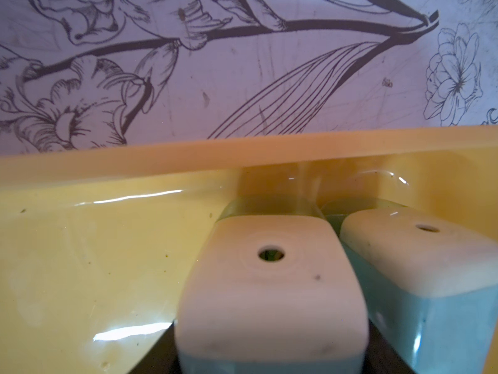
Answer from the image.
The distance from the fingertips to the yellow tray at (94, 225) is 4.2 inches.
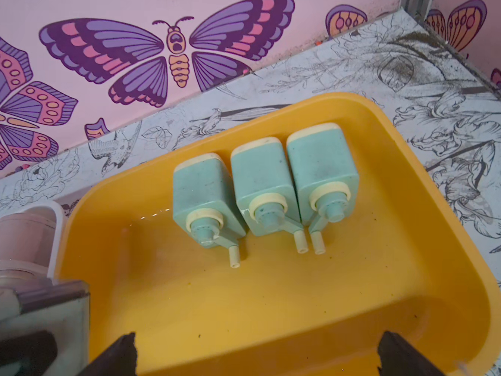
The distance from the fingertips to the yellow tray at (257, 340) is 6.5 inches.
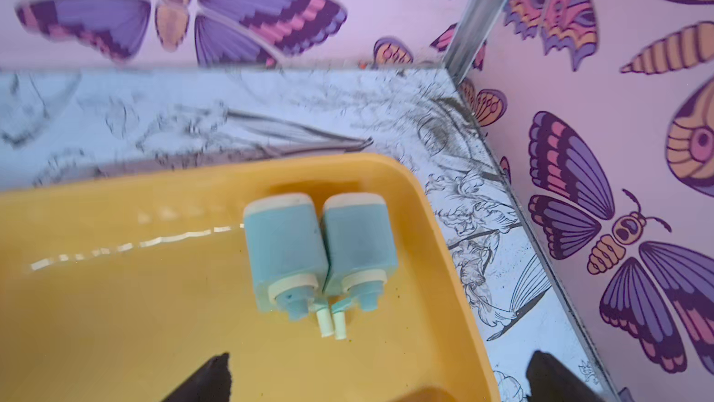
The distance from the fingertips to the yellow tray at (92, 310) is 11.0 inches.
